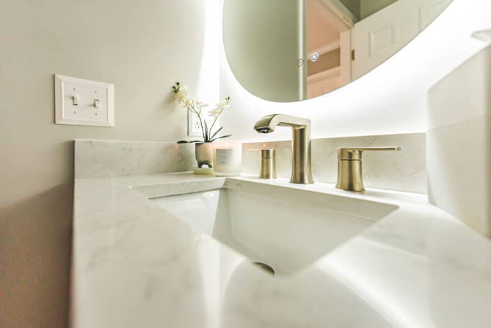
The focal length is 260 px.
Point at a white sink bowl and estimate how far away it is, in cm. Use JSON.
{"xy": [276, 220], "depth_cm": 45.8}
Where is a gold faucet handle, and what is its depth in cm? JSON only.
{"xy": [359, 151], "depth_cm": 41.6}
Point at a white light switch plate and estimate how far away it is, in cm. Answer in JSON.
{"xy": [83, 101], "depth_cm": 55.5}
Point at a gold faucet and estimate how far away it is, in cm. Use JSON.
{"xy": [296, 143], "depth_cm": 49.9}
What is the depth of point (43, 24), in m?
0.515
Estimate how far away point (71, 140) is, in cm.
54.9
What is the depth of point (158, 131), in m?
0.663
